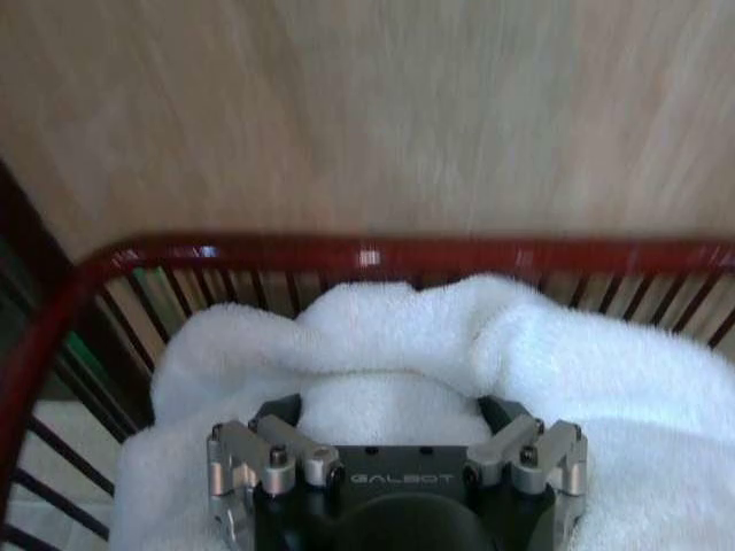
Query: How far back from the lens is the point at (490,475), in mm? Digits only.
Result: 124
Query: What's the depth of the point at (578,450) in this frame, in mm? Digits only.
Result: 144
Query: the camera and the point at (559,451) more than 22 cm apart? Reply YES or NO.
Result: NO.
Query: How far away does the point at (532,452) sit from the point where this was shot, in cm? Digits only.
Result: 12.9
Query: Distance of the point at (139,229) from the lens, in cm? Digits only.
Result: 21.1
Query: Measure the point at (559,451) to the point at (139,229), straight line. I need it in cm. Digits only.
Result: 22.6
